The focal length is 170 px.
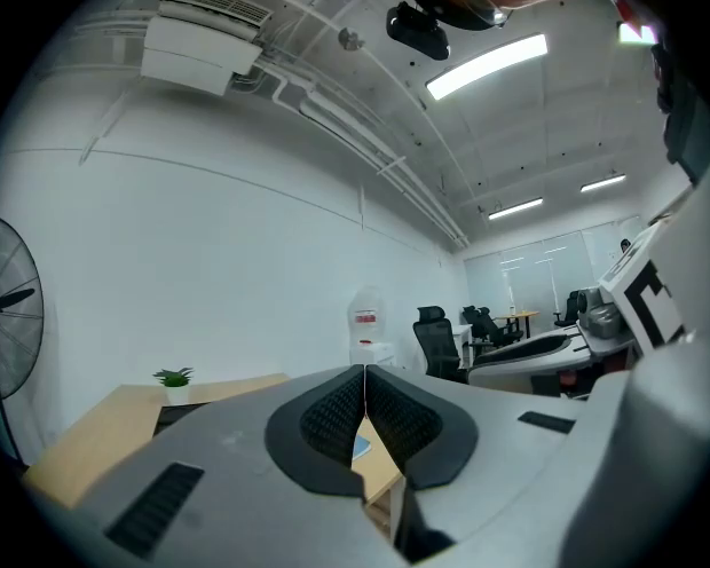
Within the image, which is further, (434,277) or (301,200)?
(434,277)

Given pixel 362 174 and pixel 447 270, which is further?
pixel 447 270

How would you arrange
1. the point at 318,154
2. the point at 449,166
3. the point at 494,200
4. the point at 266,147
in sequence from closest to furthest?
the point at 266,147
the point at 318,154
the point at 449,166
the point at 494,200

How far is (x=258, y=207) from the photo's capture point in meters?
1.105

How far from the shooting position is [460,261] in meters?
4.310

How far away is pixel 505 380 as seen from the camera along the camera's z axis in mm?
93

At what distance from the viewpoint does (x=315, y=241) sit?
1.410 meters

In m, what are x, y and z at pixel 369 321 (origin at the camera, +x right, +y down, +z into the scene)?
(0.115, 0.302, 1.376)

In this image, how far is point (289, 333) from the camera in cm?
112.5

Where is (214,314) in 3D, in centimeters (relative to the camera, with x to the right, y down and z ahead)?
(-80.0, 17.4, 83.2)

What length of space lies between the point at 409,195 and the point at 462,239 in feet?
8.000

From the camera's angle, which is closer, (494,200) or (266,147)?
(266,147)

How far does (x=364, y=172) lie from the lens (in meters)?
2.139

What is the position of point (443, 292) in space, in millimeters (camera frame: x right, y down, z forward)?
(1830, 181, 3321)

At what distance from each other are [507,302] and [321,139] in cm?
502.8

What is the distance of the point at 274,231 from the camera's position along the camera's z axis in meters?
1.172

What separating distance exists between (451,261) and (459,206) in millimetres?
1419

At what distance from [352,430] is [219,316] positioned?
3.602 ft

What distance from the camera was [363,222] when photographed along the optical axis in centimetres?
190.6

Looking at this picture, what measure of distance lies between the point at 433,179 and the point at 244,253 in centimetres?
297.1

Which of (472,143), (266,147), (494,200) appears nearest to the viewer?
(266,147)

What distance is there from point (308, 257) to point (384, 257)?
3.346 ft

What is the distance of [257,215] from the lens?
1094mm
